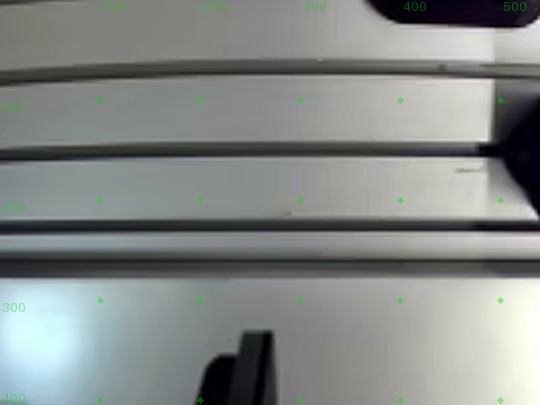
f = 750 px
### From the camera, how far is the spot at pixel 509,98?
Roughly 42.8 centimeters.

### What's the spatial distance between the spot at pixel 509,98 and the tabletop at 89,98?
Roughly 25.0 centimeters.

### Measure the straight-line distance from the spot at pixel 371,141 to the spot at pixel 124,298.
Roughly 18.6 centimeters.

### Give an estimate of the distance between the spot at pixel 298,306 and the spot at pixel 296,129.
Roughly 11.4 centimeters.

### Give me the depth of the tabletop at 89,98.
Roughly 44.0 centimeters.

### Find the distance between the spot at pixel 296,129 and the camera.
Roughly 44.3 centimeters.

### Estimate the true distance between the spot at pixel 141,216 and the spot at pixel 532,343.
Roughly 27.4 centimeters.

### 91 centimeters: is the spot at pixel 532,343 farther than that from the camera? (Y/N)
N.

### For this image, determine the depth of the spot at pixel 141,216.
Roughly 46.9 centimeters.

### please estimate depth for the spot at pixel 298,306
Roughly 47.7 centimeters.

